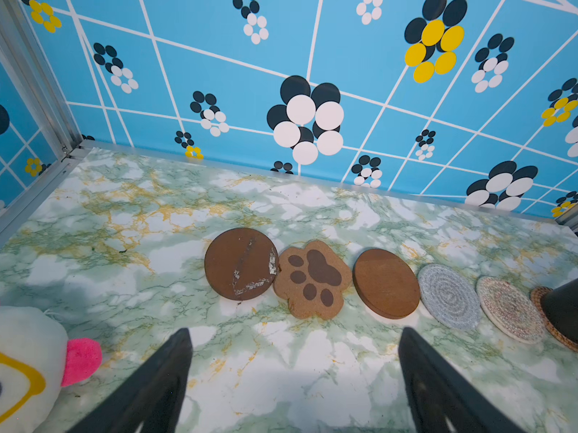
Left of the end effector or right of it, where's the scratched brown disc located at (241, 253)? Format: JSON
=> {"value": "left"}
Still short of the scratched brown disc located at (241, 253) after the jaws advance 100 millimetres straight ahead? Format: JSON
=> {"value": true}
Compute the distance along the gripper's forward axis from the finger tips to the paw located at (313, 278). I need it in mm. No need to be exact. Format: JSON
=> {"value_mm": 228}
